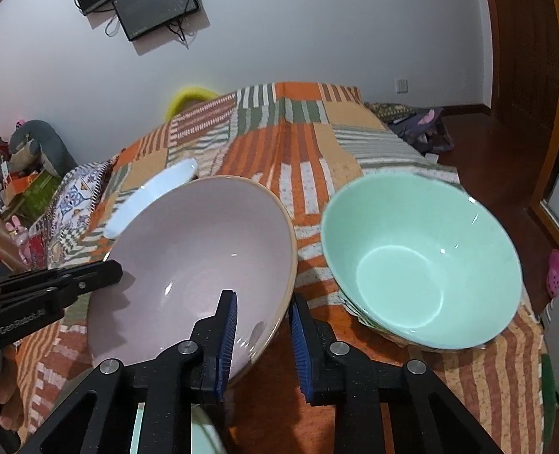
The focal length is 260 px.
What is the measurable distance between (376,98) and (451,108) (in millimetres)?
682

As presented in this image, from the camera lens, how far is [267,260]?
6.14 inches

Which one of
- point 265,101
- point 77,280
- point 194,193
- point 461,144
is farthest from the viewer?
point 461,144

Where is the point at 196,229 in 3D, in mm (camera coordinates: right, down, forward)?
(-65, 2, 195)

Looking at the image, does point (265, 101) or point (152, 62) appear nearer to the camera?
point (265, 101)

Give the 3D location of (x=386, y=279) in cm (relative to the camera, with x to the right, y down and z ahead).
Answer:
(8.2, 3.9, 18.1)

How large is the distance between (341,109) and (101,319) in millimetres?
565

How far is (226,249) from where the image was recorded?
18.5 centimetres

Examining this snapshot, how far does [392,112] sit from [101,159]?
70.48 inches

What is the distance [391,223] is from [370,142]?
0.255m

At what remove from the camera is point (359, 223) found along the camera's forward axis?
195 millimetres

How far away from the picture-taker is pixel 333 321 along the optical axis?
16.5 centimetres

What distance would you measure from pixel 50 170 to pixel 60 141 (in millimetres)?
203

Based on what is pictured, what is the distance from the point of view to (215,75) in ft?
3.912

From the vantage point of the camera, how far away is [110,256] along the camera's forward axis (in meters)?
0.179

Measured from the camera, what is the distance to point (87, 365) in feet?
0.600

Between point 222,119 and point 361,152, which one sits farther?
point 222,119

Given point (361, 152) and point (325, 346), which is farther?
point (361, 152)

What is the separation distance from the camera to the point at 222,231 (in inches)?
7.36

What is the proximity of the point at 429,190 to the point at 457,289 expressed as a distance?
8.4 cm

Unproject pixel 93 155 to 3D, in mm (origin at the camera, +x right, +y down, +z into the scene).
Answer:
(-1208, -491, 1324)

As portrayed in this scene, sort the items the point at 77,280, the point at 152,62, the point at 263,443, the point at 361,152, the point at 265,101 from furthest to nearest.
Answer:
the point at 152,62 > the point at 265,101 > the point at 361,152 > the point at 77,280 > the point at 263,443

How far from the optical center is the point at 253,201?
16.9 cm
